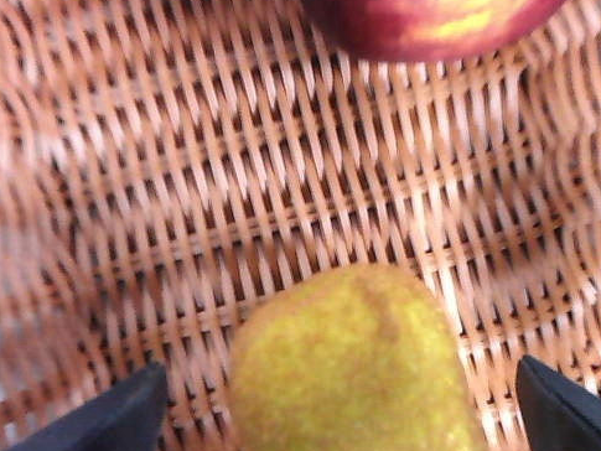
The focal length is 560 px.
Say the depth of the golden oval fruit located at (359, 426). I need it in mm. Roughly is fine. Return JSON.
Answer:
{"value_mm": 106}
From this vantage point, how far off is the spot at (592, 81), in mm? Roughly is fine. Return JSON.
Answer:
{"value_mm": 133}
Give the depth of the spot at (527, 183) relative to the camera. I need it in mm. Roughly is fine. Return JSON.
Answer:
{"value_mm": 154}
